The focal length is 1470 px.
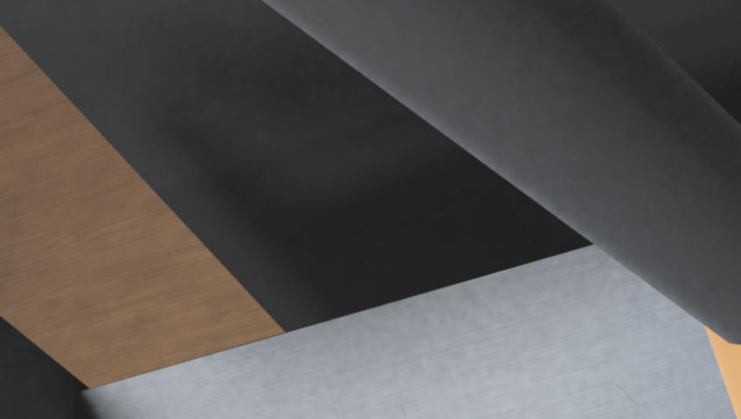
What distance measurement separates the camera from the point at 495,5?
1.208 feet

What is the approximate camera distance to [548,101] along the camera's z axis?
393 millimetres

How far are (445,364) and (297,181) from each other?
0.375m

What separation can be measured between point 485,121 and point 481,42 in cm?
3.1

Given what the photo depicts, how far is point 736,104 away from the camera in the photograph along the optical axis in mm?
1113

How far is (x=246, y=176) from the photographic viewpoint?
1.138 m

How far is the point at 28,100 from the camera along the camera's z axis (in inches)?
94.01

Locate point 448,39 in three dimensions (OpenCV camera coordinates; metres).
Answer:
(0.020, -0.043, 0.368)

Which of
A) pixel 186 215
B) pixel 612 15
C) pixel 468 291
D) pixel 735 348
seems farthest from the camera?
pixel 186 215

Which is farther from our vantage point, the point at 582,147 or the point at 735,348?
the point at 735,348

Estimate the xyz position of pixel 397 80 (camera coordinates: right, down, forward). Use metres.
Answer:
(0.007, -0.034, 0.381)

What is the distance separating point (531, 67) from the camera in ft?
1.258

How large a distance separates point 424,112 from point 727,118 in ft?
0.371

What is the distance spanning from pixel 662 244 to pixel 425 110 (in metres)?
0.101

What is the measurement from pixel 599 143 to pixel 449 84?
0.055 meters

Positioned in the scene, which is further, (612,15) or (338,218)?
(338,218)

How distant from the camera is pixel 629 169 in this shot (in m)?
0.422

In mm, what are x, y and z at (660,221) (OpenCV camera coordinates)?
(88, 4, 443)

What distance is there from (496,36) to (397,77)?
2.8 cm

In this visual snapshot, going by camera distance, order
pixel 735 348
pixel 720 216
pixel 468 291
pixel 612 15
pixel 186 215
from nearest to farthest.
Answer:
pixel 612 15
pixel 720 216
pixel 735 348
pixel 468 291
pixel 186 215

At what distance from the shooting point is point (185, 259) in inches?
81.58

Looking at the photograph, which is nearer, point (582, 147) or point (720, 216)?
point (582, 147)

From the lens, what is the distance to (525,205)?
3.932ft
